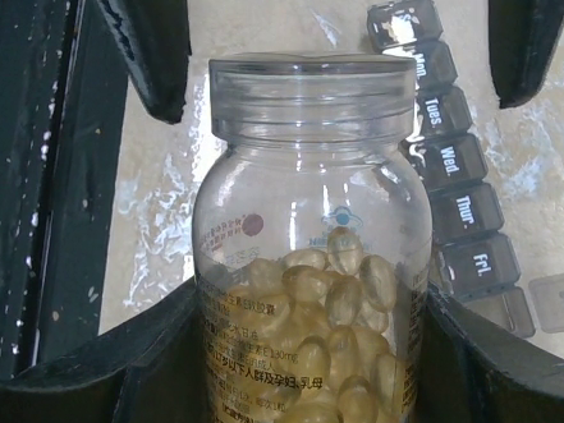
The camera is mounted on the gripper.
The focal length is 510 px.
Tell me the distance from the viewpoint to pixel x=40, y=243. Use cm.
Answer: 29.3
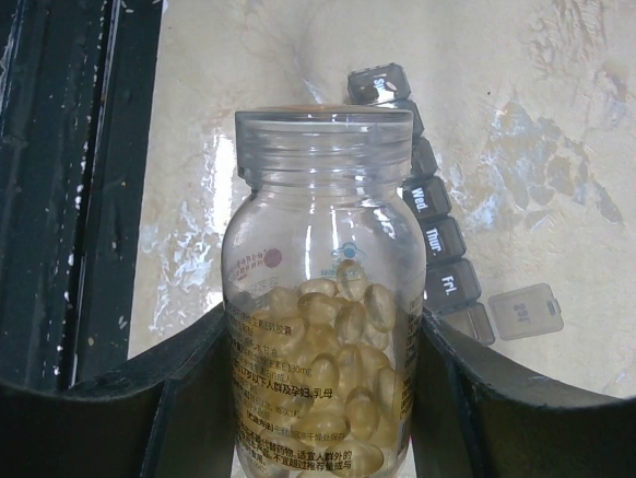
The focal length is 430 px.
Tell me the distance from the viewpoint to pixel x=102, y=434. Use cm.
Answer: 5.1
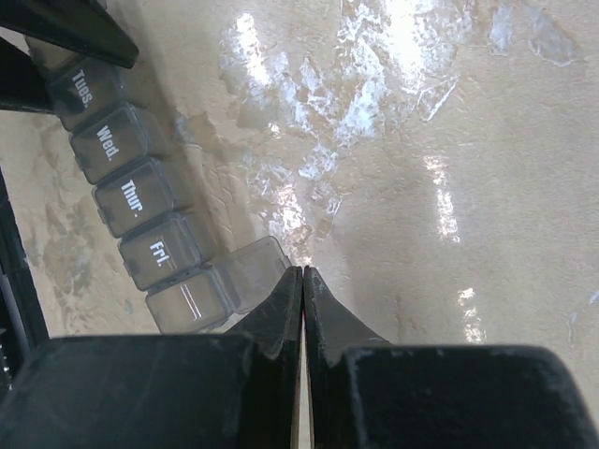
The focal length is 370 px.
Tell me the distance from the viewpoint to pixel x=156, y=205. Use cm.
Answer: 17.1
